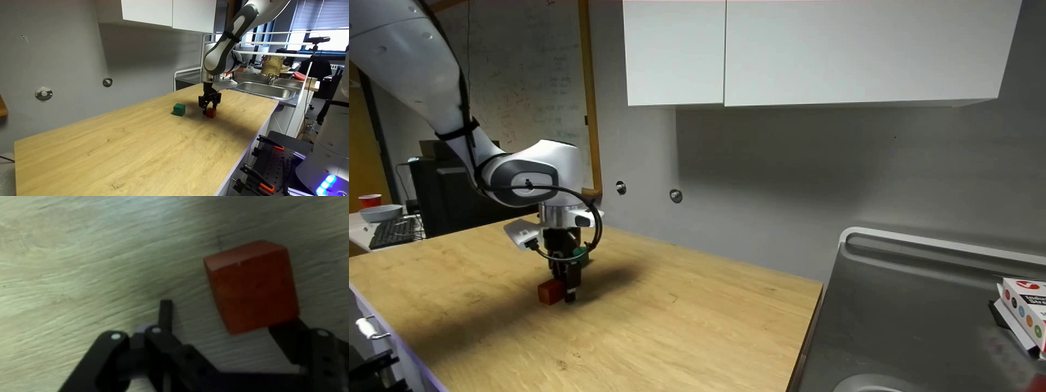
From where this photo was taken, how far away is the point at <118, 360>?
10.8 cm
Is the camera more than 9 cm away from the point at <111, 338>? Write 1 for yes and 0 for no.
1
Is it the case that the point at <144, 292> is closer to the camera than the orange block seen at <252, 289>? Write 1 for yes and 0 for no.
0
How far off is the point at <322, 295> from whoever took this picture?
17.7 cm
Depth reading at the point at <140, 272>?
17.1 cm
